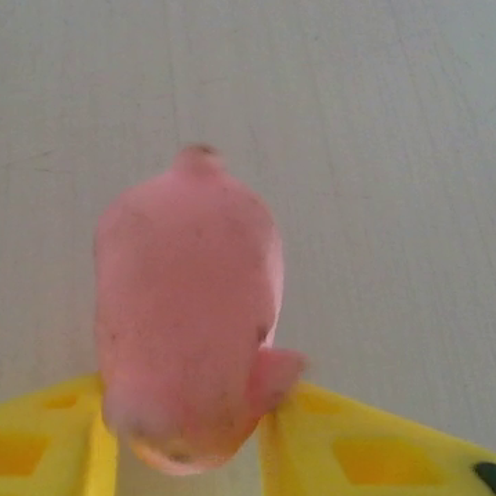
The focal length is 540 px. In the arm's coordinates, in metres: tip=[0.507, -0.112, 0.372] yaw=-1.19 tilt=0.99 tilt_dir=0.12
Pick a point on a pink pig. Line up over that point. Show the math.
Pink pig: pixel (188, 243)
Spot straight below the gripper: (190, 403)
Gap right in the picture: about -0.009 m
Gap up in the picture: about 0.022 m
Picture right, in the arm's axes = (cos(yaw), sin(yaw)) = (cos(-1.19), sin(-1.19)) = (0.372, -0.928)
Picture up, in the arm's axes = (-sin(yaw), cos(yaw)) = (0.928, 0.372)
Move = gap right * picture right + gap up * picture up = -0.009 * (0.372, -0.928) + 0.022 * (0.928, 0.372) = (0.017, 0.017) m
New position = tip + move = (0.507, -0.112) + (0.017, 0.017) = (0.524, -0.095) m
Distance to move = sqrt(0.017^2 + 0.017^2) = 0.024 m
Lined up before moving (within 0.02 m)? 0.024 >= 0.02, so no
